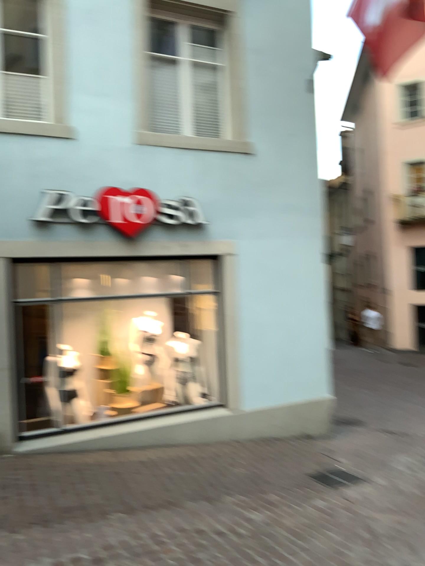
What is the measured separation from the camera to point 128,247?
4902 millimetres

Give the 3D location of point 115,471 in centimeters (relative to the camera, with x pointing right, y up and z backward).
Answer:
(-87, -174, -424)

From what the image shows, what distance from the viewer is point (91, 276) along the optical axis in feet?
16.3

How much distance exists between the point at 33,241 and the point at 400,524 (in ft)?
13.2

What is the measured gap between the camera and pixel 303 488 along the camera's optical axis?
4.24 metres

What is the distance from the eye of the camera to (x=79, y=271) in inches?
193

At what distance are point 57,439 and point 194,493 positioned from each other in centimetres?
162

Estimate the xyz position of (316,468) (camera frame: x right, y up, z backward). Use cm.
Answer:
(107, -196, -482)

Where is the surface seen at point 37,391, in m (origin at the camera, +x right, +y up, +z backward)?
(-1.73, -1.14, -4.69)

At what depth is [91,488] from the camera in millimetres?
3822

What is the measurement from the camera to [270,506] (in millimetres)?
3785

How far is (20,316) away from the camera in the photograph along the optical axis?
4574mm

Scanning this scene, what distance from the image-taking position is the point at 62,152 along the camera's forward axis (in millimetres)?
4781

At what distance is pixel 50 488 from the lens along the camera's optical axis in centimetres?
375
